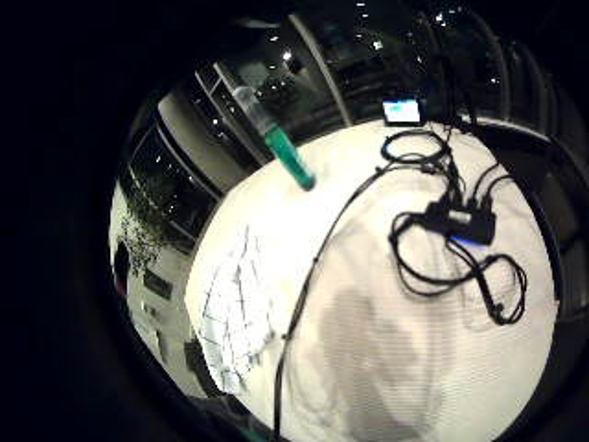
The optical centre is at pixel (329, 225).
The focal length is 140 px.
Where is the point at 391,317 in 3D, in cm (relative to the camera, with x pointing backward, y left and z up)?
(-13.8, -7.3, -11.0)

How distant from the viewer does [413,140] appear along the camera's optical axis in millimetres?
290

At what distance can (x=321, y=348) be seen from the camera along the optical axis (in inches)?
5.96

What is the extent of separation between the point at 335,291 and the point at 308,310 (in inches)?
2.20

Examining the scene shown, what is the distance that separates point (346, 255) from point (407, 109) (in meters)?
0.46

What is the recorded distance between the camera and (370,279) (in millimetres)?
179

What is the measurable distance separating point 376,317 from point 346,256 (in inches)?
3.95

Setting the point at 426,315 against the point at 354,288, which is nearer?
the point at 426,315

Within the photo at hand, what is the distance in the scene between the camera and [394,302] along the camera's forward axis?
0.478 ft

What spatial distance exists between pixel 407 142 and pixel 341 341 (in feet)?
1.44

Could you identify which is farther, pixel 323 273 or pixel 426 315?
pixel 323 273

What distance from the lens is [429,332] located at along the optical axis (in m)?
0.10

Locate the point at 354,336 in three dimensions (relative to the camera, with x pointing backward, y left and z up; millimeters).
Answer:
(-145, -31, -140)

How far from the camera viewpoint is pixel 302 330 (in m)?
0.18

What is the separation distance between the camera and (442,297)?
11.8 centimetres

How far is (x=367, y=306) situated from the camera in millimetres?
160

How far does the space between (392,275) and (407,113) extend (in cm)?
45.8

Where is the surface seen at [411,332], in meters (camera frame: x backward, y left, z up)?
(-0.116, -0.093, -0.121)

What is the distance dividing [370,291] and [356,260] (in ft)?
0.17

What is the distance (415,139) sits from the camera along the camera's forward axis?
291mm
